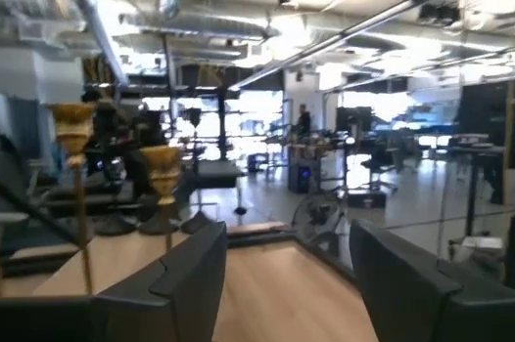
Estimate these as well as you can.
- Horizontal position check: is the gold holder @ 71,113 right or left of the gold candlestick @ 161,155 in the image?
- Left
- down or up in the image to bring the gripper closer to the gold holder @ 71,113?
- Up
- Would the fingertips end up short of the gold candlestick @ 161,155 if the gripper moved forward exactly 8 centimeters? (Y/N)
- Y
